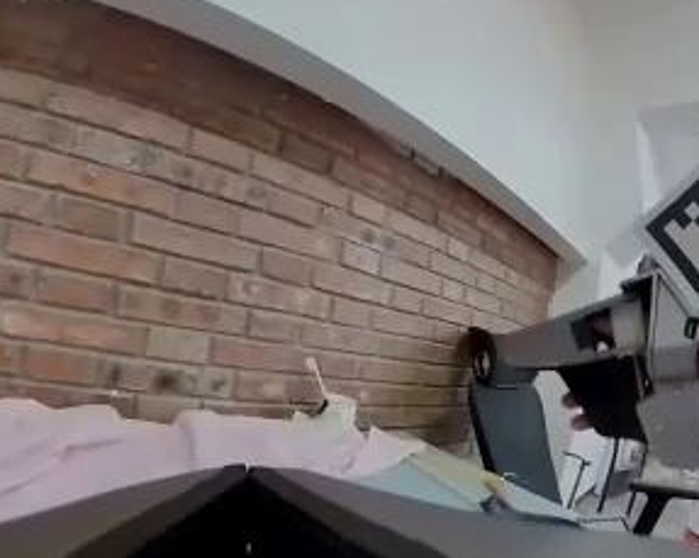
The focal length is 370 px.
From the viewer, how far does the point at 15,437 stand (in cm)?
28.5

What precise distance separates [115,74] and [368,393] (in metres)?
0.830

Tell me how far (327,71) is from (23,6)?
0.531 metres

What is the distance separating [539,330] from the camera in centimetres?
26.0

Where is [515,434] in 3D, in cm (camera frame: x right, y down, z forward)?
(45.2, 40.0, 94.3)

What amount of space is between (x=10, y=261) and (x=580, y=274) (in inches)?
73.49

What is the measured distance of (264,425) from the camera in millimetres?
589

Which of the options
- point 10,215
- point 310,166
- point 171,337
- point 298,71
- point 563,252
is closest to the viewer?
point 10,215

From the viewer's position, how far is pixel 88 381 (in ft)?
1.499

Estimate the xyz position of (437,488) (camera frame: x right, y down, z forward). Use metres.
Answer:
(0.166, 0.355, 0.601)

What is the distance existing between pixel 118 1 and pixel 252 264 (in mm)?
501

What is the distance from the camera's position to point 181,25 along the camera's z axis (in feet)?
1.606

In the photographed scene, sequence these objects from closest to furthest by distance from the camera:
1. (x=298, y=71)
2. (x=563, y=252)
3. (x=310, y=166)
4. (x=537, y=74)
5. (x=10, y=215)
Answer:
(x=10, y=215)
(x=298, y=71)
(x=310, y=166)
(x=537, y=74)
(x=563, y=252)

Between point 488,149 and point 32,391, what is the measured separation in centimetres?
107.5

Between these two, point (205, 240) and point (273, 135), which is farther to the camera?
point (273, 135)

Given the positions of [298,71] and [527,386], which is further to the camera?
[527,386]

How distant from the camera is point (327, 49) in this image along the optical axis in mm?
581

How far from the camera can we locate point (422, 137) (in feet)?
2.636

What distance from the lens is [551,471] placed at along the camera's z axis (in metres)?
1.041

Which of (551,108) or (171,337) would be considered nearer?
(171,337)

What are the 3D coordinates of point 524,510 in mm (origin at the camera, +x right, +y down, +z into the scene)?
(313, 376, 562)

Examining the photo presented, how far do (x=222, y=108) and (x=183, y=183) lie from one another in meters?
0.163

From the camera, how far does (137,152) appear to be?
0.502 m
